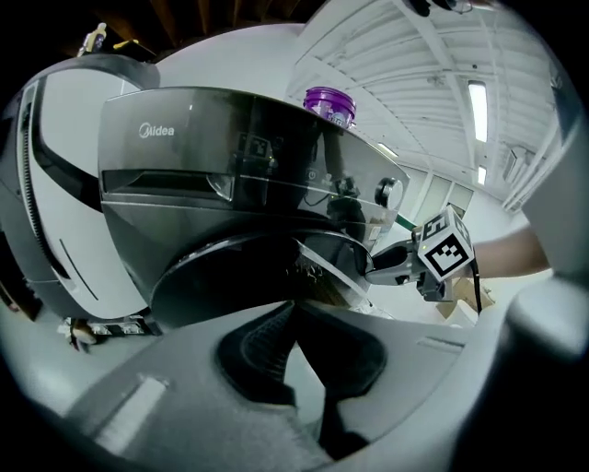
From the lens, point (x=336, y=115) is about 304 mm away.
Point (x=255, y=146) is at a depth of 133 mm.
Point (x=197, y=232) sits 158 mm from the camera.
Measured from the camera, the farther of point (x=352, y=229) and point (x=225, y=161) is point (x=352, y=229).
